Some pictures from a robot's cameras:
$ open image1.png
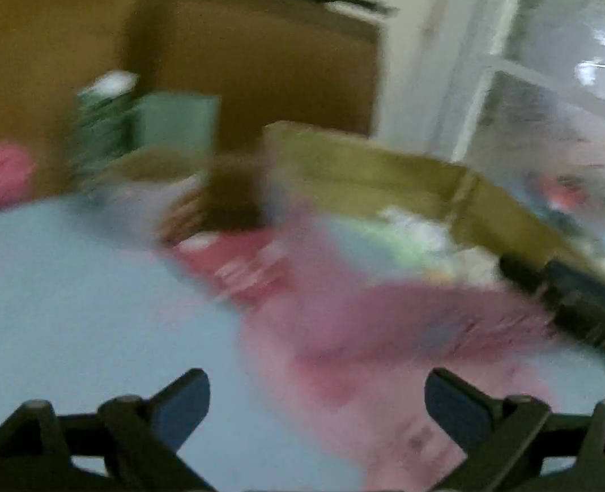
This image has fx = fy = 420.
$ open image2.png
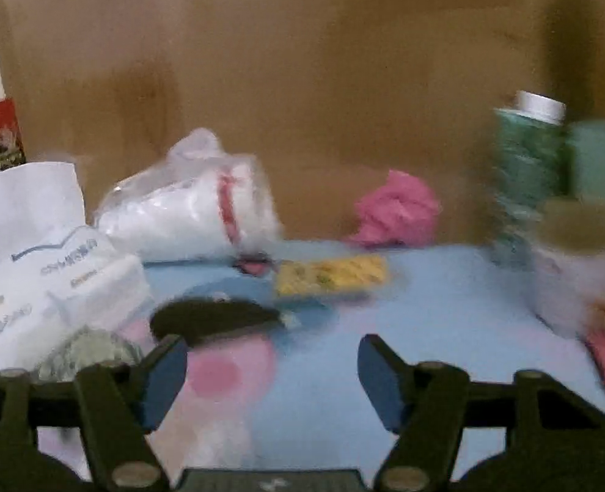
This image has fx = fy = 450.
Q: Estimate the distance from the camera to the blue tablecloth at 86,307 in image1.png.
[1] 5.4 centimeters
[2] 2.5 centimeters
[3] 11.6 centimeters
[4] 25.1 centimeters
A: [4]
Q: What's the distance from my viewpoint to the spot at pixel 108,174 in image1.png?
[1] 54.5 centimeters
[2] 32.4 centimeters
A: [2]
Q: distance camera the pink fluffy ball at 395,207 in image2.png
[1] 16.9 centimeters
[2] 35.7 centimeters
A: [2]
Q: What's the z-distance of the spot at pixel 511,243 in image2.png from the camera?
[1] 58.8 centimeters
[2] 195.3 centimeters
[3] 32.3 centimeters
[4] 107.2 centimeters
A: [3]
